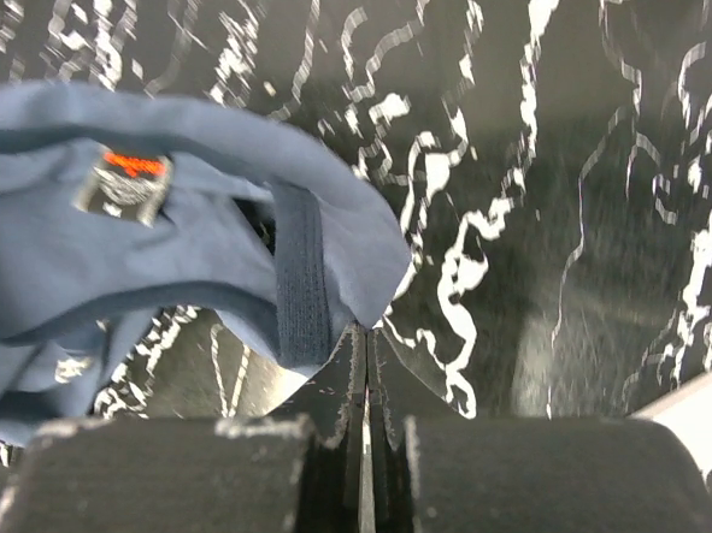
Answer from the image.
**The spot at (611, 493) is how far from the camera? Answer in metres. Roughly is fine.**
It's 0.03 metres away.

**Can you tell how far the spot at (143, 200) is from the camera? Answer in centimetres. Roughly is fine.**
26 centimetres.

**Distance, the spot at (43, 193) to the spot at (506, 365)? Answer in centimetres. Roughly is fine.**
Roughly 27 centimetres.

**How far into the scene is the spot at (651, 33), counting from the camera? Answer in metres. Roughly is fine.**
Around 0.25 metres.

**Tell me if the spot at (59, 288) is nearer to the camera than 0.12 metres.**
No.

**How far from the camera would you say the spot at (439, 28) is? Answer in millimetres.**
Looks like 280 millimetres.

